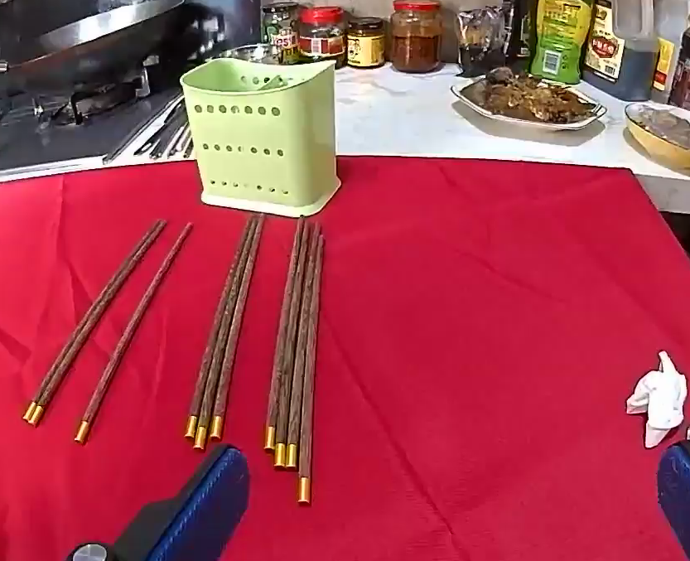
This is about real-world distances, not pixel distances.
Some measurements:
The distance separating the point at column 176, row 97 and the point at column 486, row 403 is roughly 75.5 cm.
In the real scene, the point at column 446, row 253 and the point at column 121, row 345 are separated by 28.1 cm, point to point.
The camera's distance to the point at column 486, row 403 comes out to 31.4 cm.
